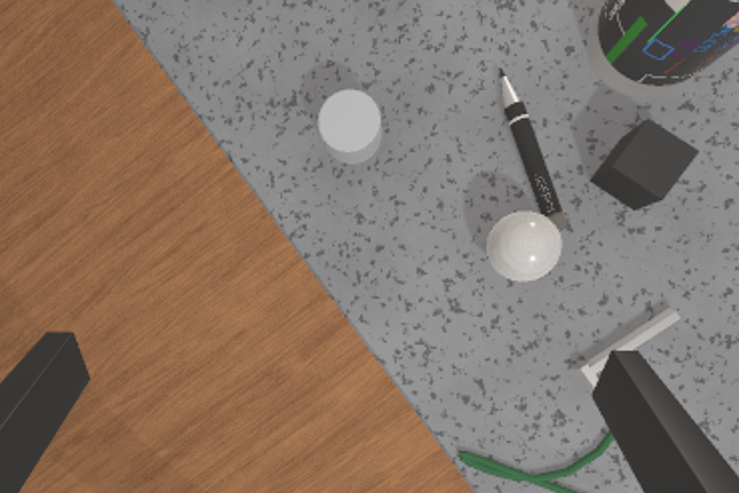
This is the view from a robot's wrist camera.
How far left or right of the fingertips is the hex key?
14.9 cm right
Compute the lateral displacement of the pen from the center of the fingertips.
9.8 cm right
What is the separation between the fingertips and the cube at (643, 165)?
21.4 cm
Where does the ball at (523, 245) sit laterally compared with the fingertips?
8.5 cm right
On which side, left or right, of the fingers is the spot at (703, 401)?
right
